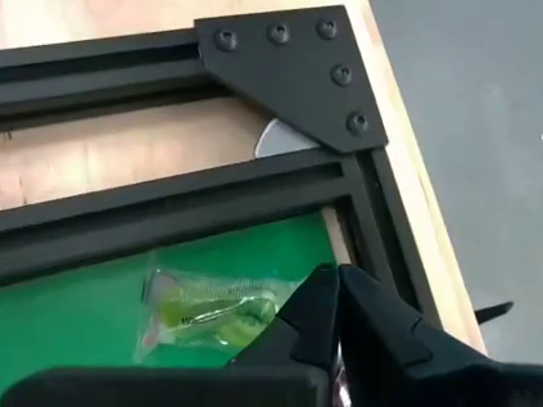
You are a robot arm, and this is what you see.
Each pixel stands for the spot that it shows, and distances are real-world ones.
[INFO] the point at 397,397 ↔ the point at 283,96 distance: 115 mm
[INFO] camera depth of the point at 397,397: 59 mm
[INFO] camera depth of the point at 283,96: 152 mm
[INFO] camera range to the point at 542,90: 1071 mm
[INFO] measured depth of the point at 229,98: 174 mm
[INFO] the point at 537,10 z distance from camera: 1132 mm
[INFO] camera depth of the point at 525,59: 1088 mm
